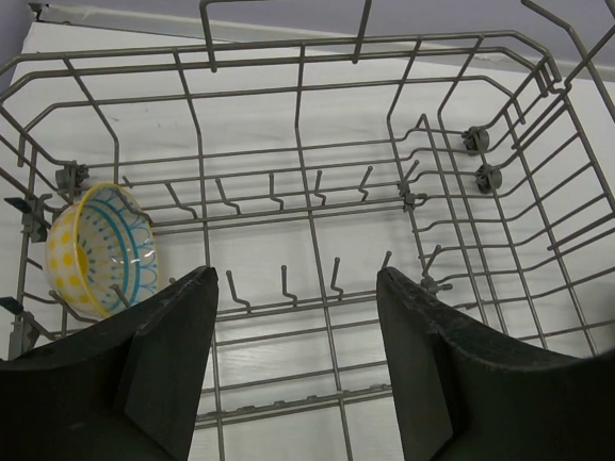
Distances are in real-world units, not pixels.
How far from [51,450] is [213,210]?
1.276 feet

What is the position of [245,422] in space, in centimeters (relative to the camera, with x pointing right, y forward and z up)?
(-5.5, 37.1, -17.1)

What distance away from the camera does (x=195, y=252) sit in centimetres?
42.3

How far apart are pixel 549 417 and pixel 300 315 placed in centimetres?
36.7

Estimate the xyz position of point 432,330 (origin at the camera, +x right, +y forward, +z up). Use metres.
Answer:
(0.026, 0.087, -0.021)

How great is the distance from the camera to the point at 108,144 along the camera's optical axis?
473 mm

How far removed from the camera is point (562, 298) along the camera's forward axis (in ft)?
1.505

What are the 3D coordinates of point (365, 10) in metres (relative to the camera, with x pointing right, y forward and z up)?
(0.046, 0.333, 0.178)

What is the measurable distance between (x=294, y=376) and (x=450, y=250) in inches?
8.27

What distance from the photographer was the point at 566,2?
0.496 m

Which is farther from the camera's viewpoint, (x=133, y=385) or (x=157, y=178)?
(x=157, y=178)

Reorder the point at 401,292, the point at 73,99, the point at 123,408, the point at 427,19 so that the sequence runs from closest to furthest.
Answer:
the point at 123,408 → the point at 401,292 → the point at 73,99 → the point at 427,19

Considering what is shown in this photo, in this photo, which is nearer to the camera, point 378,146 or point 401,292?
point 401,292

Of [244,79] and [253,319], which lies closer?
[253,319]

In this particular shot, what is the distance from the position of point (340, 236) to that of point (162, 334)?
1.161 ft

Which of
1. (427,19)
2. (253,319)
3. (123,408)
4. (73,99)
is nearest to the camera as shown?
(123,408)

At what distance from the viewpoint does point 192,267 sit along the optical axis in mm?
417

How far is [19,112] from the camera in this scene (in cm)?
47.7

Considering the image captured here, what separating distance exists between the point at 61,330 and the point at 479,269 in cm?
41.3

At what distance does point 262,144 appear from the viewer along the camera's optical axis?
48.4 centimetres

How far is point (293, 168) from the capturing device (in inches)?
18.30

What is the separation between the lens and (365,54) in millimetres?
379

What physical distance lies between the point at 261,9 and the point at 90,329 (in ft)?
1.771
